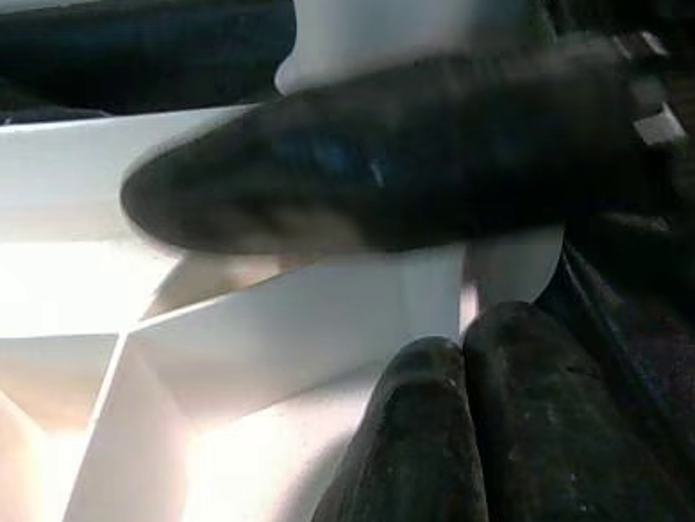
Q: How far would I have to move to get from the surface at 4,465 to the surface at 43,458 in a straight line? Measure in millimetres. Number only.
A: 9
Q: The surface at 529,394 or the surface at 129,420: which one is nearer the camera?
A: surface at 529,394
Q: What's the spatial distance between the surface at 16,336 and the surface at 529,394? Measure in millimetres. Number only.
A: 90
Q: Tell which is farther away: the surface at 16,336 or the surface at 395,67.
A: surface at 16,336
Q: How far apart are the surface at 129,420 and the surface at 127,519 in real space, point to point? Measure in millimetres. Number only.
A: 15
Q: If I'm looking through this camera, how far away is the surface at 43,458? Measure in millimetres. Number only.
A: 133
